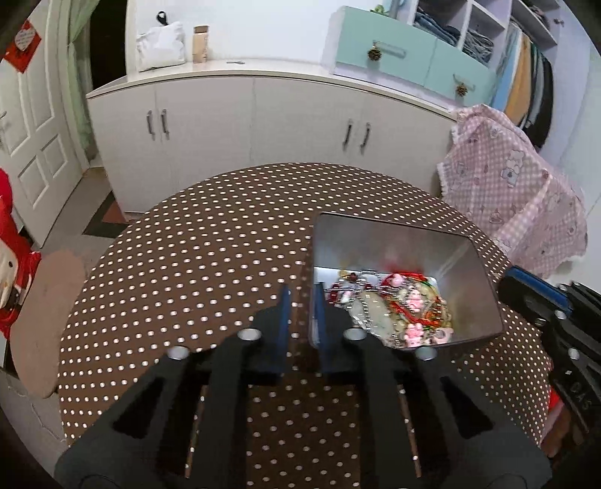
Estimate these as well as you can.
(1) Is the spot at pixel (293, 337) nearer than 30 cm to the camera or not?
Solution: yes
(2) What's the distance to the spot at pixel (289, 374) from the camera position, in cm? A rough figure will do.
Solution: 14 cm
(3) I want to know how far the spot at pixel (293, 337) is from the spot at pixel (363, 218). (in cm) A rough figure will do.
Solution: 10 cm
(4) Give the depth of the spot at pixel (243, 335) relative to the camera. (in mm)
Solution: 75 mm
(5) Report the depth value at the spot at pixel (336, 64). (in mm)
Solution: 659 mm
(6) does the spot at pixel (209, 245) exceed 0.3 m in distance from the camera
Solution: no
